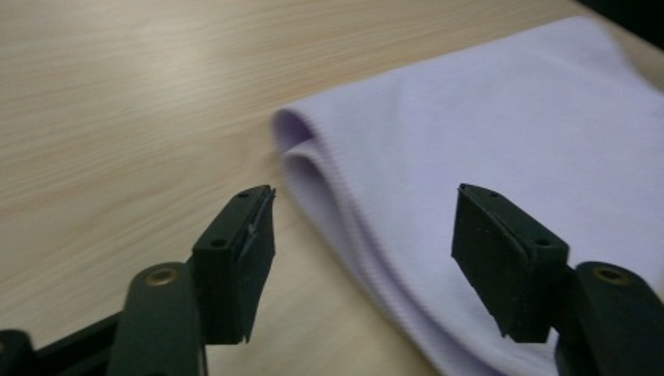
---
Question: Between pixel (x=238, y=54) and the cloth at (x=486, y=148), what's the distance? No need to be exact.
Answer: approximately 7 inches

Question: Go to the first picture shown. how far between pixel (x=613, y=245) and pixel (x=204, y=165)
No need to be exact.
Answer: approximately 10 inches

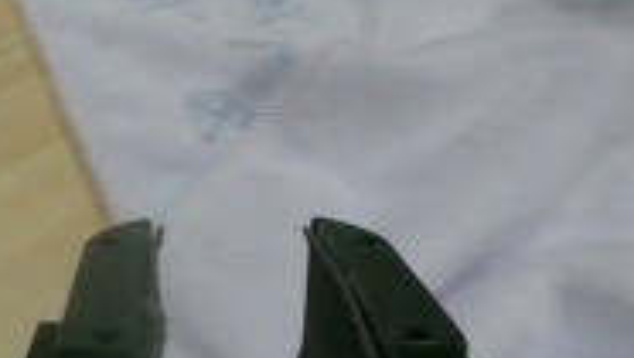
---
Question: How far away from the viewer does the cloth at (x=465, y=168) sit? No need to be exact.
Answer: approximately 11 inches

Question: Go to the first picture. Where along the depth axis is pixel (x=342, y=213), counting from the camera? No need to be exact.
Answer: approximately 7 inches

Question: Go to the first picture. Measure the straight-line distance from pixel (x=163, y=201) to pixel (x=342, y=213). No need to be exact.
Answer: approximately 3 inches

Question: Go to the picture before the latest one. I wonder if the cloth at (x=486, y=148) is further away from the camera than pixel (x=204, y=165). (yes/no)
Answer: yes

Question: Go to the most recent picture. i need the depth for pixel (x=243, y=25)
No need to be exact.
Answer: approximately 11 inches

